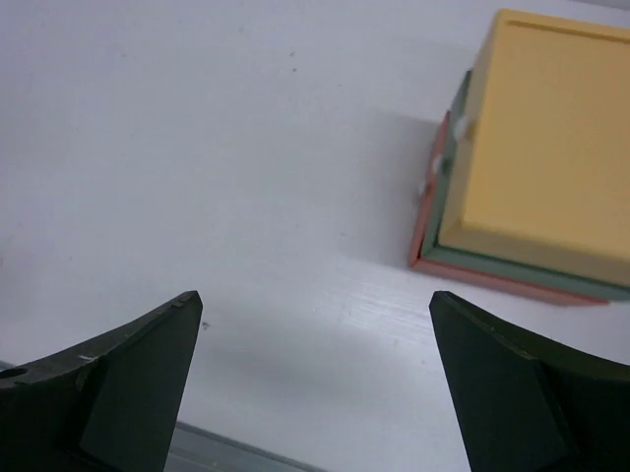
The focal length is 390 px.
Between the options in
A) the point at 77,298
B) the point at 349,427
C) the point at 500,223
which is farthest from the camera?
the point at 77,298

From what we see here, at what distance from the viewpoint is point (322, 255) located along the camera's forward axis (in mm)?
486

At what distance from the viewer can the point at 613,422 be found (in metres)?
0.058

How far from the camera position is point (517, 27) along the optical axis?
0.297 metres

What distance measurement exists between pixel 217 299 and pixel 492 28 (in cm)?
40.3

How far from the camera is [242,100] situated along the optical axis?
53.6 centimetres

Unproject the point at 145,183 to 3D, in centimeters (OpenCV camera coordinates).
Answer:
(-23.5, -7.5, 51.9)

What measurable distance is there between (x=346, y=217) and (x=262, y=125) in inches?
6.81

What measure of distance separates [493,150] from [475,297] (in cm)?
24.0

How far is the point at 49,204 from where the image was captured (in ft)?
1.704

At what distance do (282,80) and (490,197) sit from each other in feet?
1.225

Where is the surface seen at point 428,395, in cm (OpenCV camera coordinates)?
(12.6, 18.3, 44.7)

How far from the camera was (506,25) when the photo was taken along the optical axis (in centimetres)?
29.7

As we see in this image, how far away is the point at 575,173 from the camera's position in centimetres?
27.3

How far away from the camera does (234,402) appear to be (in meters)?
0.457

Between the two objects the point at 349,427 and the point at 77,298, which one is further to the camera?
the point at 77,298

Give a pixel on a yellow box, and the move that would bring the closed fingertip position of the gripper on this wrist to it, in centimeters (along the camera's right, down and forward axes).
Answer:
(552, 129), offset (17.2, -10.3, 13.1)

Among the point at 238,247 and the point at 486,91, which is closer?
the point at 486,91
